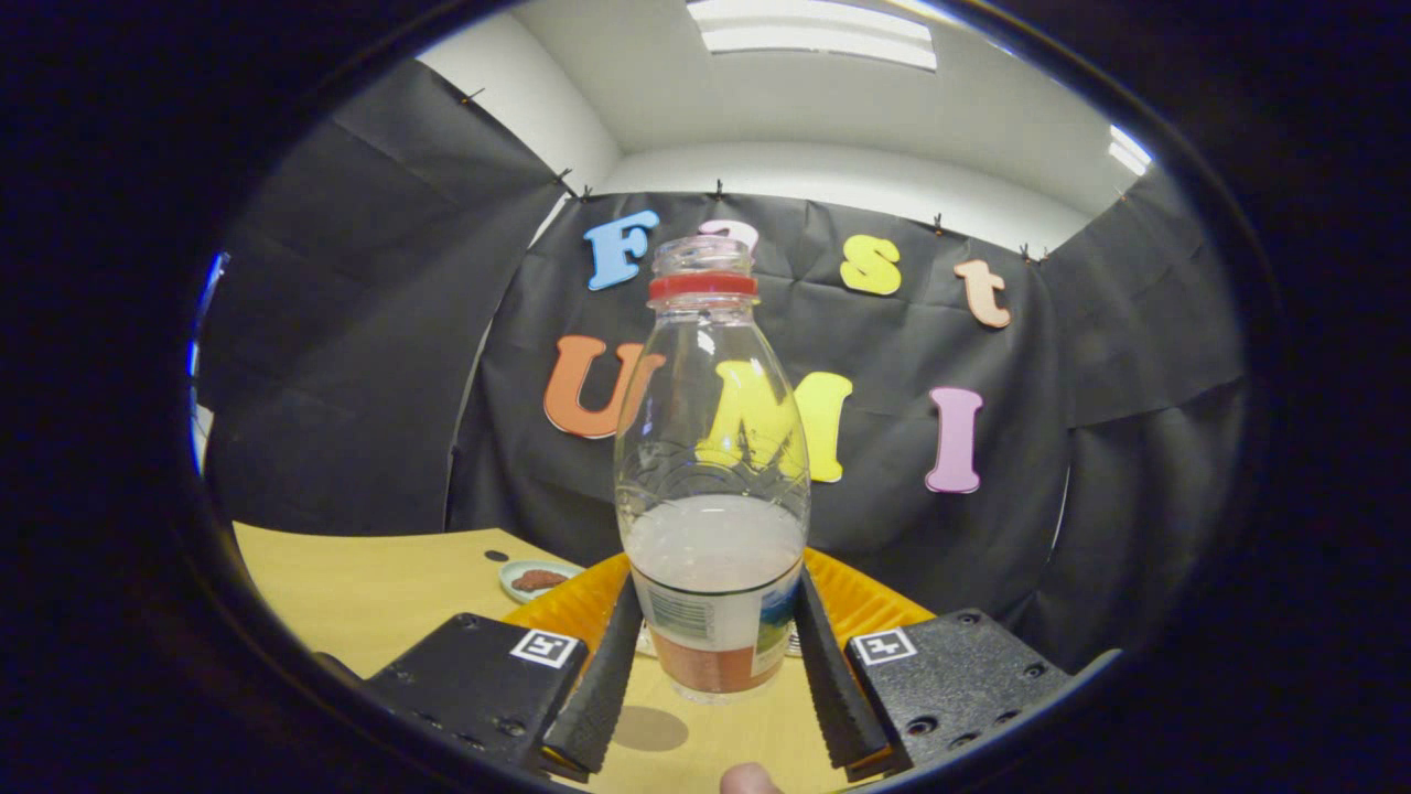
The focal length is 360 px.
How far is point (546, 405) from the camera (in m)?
0.931
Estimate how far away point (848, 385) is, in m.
0.823
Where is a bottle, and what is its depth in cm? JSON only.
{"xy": [708, 453], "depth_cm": 9.2}
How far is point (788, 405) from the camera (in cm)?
10.2
